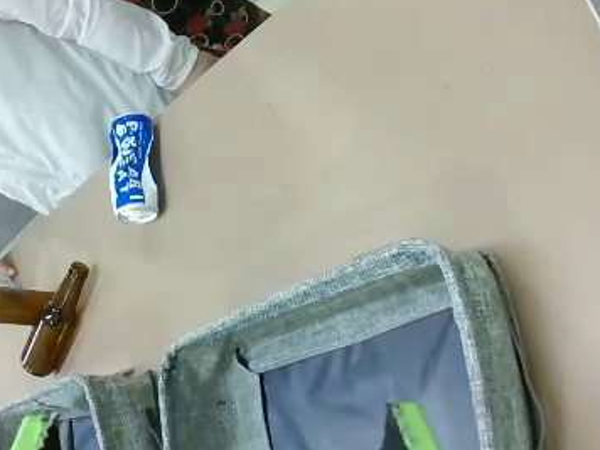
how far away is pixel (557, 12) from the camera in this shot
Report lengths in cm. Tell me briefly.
That's 38.7 centimeters.
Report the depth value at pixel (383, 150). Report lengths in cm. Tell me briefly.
About 48.1 centimeters from the camera.
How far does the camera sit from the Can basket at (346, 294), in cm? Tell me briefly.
The depth is 41.9 centimeters.
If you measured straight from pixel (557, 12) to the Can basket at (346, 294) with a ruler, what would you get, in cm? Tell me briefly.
Looks like 24.9 centimeters.
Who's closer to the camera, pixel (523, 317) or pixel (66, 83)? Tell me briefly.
Pixel (523, 317) sits closer.
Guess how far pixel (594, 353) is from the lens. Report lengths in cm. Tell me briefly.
Its depth is about 34.0 centimeters.
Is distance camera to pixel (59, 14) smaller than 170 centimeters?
yes
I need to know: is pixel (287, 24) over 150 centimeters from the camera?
no
